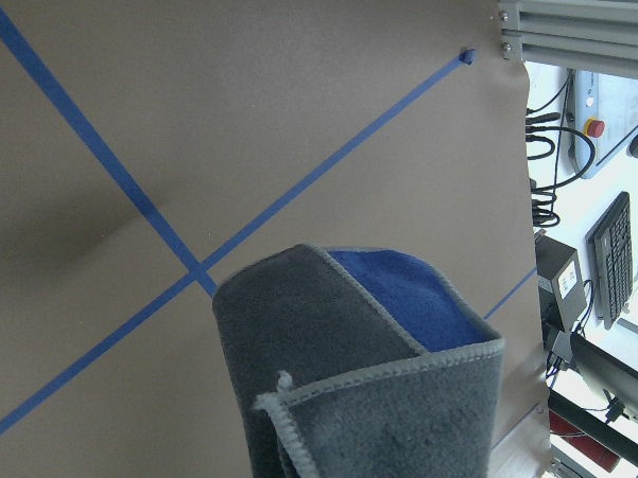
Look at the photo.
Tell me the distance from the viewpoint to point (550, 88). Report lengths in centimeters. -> about 72.7 centimetres
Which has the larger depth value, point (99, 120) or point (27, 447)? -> point (27, 447)
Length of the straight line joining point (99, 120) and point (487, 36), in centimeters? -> about 37.4 centimetres
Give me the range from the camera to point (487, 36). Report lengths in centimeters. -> about 48.6 centimetres
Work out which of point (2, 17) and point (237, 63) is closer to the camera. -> point (2, 17)
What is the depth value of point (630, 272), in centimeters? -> about 134.9 centimetres
